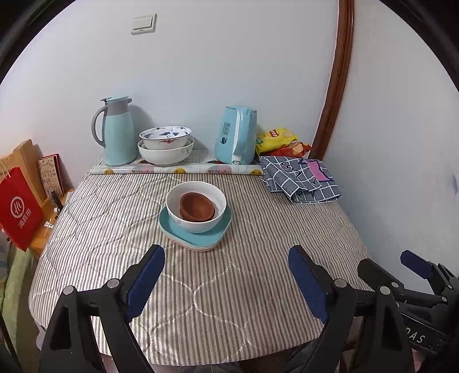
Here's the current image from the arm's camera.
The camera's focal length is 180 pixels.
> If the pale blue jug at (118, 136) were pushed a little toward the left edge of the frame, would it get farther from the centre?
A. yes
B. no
A
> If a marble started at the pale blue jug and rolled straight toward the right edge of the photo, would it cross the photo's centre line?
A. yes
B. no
A
